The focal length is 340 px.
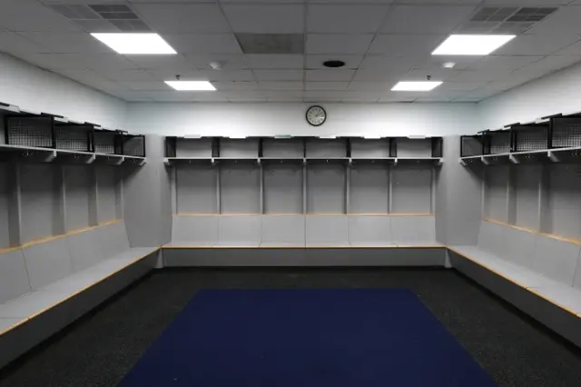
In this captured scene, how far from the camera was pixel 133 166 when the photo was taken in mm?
5105

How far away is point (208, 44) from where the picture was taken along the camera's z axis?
3.07 metres

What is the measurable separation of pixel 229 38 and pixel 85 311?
3.06m

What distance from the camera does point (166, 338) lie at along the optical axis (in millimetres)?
3092

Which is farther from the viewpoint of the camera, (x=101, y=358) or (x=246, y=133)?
(x=246, y=133)

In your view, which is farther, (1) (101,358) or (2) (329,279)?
(2) (329,279)

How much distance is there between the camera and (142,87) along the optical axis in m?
4.61

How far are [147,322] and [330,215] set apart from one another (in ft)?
10.6

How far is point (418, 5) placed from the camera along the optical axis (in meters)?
2.33

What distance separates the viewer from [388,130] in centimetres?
568

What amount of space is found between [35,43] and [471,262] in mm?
5414

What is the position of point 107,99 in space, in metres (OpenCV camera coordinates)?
(-2.72, -1.40, 5.05)

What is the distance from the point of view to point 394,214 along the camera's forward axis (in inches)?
225

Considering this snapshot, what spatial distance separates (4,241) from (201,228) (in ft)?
8.88

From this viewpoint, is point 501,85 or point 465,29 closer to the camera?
point 465,29

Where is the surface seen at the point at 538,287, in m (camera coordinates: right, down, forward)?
(2.48, 0.94, 3.38)

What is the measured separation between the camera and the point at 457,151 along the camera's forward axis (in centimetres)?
516

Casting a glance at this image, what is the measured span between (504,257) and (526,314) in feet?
3.85

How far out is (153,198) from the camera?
512 centimetres

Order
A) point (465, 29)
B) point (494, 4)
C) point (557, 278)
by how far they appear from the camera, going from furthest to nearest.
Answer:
point (557, 278) → point (465, 29) → point (494, 4)

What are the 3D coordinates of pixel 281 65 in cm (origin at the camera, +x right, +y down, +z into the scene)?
(-9, -139, 369)

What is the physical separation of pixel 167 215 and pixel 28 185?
2108 mm

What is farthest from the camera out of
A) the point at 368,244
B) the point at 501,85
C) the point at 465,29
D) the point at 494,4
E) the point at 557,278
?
the point at 368,244
